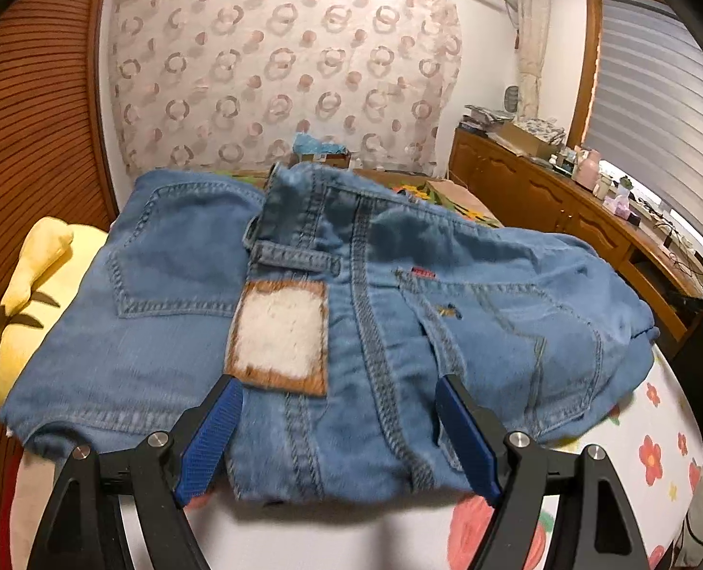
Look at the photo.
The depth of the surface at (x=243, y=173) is 115.6 cm.
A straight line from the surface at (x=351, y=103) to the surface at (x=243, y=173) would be 93.3 cm long.
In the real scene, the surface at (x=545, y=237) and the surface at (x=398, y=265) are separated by 26.1 cm, point to point.
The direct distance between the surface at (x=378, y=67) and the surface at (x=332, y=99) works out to 37.4 cm.
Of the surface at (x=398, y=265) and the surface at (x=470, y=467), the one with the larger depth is the surface at (x=398, y=265).
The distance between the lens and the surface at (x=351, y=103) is 161.5 cm.
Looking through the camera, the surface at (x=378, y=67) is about 149.2 cm away.
